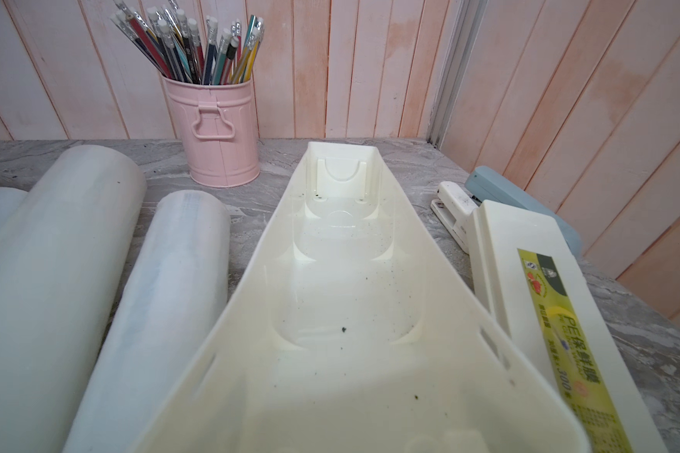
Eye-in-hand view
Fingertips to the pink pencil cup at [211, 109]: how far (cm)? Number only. 30.3
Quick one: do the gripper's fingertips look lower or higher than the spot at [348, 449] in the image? Higher.
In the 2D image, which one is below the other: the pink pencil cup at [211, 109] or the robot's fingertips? The robot's fingertips.
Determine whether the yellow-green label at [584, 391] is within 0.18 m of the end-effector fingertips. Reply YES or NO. YES.
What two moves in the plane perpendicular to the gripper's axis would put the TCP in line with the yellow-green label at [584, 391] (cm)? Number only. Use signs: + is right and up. (12.9, -5.2)
